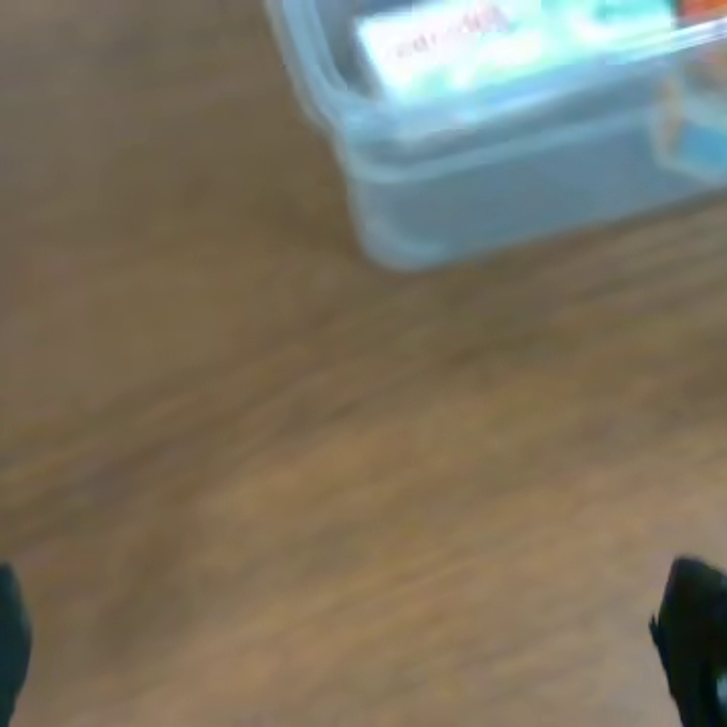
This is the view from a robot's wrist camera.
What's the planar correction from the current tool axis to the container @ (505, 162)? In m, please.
right: 0.051 / up: 0.038
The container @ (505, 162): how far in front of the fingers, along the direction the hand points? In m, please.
0.149
